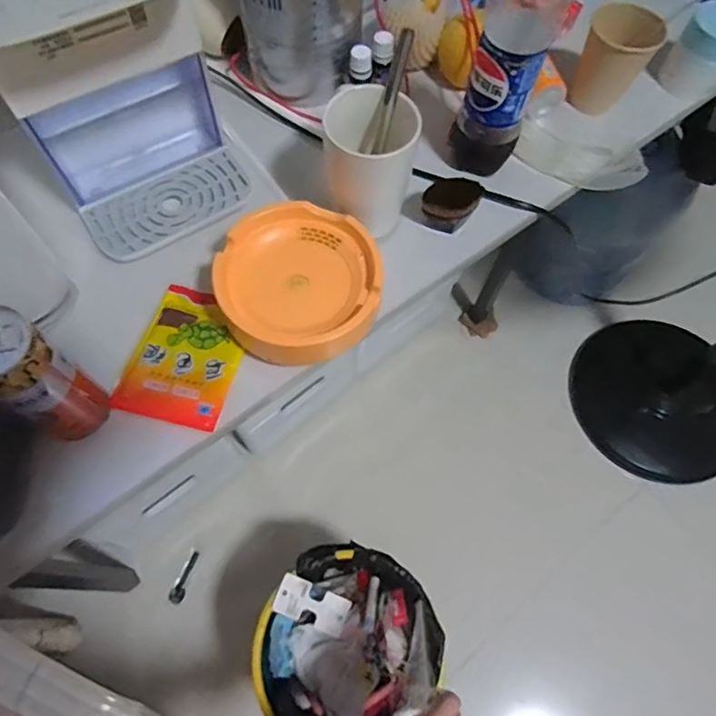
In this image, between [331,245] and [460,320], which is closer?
[331,245]

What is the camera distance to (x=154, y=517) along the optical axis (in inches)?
38.55

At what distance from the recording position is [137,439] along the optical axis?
432 millimetres

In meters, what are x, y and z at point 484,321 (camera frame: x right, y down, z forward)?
(0.292, -0.085, 1.259)

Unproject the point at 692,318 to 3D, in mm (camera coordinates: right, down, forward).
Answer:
(676, -80, 1103)

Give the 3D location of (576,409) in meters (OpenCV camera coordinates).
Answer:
(0.496, 0.117, 1.241)

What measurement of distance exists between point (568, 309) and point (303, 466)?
2.264 ft

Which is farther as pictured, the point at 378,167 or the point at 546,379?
the point at 546,379

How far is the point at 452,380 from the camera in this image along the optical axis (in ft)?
4.118

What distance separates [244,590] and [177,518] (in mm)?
189

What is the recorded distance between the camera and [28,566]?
1.314ft

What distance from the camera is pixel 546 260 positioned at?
3.788ft

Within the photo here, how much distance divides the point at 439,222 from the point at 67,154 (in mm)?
340

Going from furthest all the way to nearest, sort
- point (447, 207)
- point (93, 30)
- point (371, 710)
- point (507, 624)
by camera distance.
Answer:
1. point (507, 624)
2. point (371, 710)
3. point (447, 207)
4. point (93, 30)

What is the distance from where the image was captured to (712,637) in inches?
52.65

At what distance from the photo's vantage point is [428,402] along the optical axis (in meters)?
1.244

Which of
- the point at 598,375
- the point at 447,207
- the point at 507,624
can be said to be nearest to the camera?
the point at 447,207

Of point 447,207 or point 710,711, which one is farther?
point 710,711

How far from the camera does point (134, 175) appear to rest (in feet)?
1.718

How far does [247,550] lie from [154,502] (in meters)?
0.219

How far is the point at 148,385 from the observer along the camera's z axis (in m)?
0.445

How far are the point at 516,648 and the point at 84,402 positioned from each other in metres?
1.583

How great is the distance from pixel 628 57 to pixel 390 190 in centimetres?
28.7
